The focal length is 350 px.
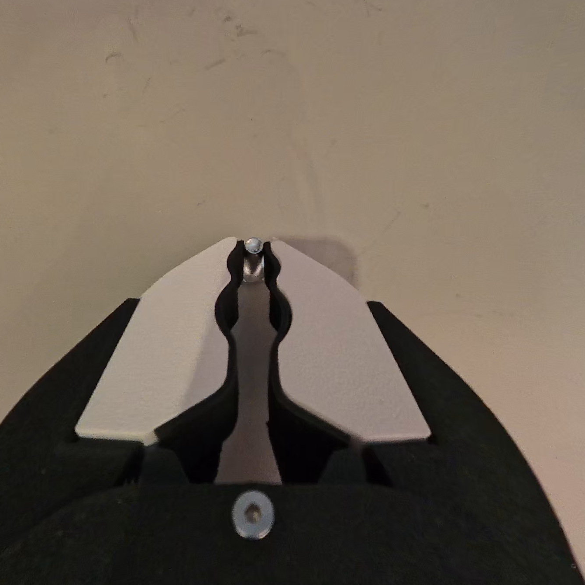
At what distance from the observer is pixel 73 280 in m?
0.152

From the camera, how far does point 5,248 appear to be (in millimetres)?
150

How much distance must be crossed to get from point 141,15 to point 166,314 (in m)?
0.191

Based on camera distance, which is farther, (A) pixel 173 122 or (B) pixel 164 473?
(A) pixel 173 122

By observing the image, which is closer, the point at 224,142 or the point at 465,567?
the point at 465,567

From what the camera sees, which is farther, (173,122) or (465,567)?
(173,122)

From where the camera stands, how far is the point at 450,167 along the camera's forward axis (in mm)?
180

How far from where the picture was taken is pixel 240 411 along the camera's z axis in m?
0.151

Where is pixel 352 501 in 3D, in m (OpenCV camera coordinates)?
(0.008, 0.030, 0.053)

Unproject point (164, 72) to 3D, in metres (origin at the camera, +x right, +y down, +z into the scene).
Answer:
(-0.069, -0.117, 0.173)

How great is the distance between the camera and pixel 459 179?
18.0 cm

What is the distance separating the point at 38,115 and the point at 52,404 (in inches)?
6.75

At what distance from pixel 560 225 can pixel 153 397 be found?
0.198 meters

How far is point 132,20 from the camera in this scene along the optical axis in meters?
0.176

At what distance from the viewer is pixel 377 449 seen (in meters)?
0.065

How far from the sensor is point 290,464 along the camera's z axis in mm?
149

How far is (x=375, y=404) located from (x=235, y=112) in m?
0.159

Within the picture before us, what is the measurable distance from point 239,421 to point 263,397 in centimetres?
1.4

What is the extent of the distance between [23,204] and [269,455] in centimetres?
16.2

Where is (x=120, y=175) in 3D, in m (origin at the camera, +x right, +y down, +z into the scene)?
(-0.085, -0.058, 0.162)

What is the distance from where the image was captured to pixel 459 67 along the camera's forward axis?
7.50 inches
